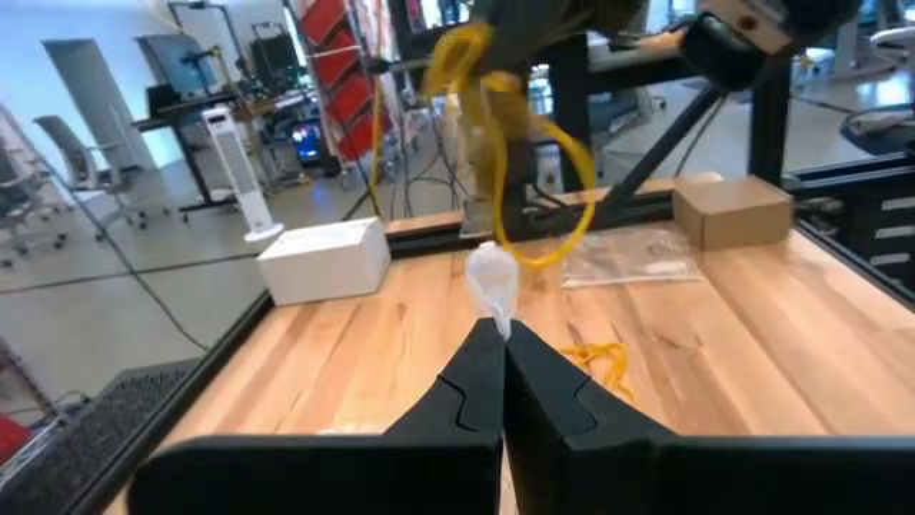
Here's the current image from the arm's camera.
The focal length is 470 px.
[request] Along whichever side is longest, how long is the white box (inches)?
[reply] ~7.2 inches.
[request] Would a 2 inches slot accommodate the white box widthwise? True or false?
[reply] False.
